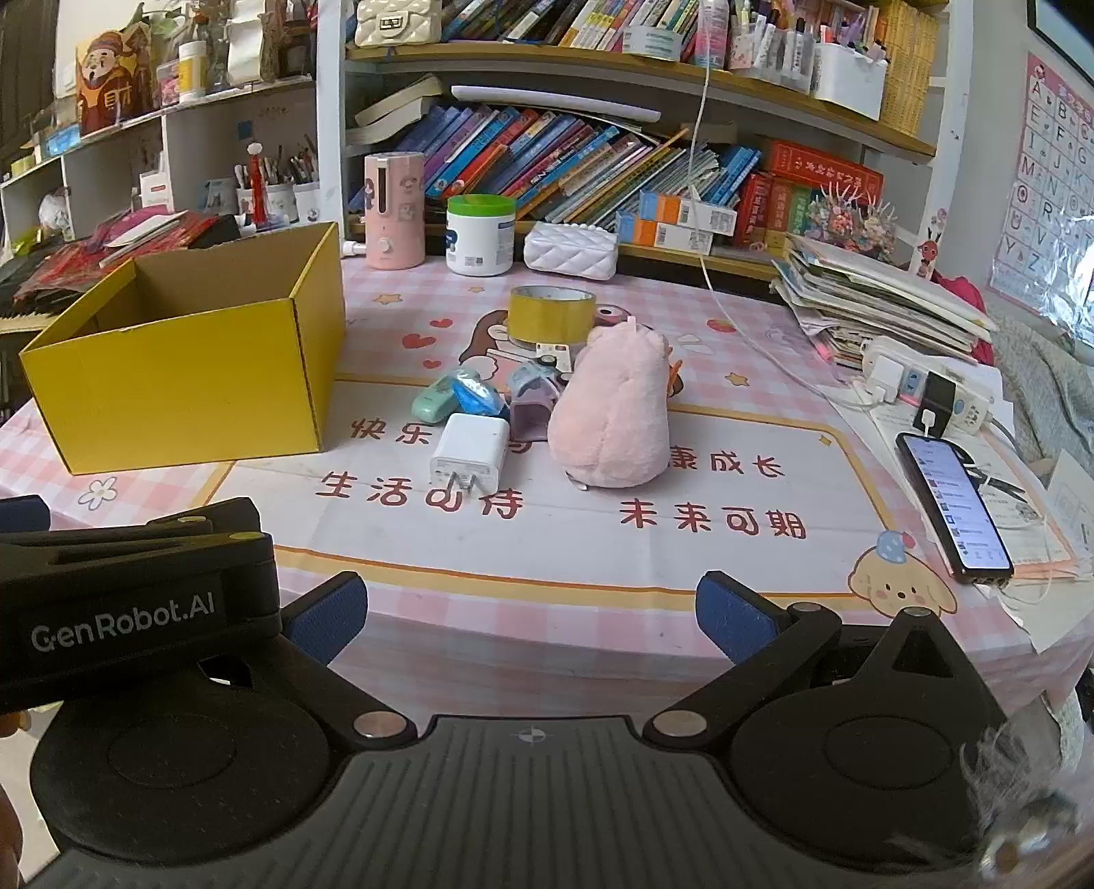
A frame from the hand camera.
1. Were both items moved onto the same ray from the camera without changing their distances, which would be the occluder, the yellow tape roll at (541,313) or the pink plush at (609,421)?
the pink plush
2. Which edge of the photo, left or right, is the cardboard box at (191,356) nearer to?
left
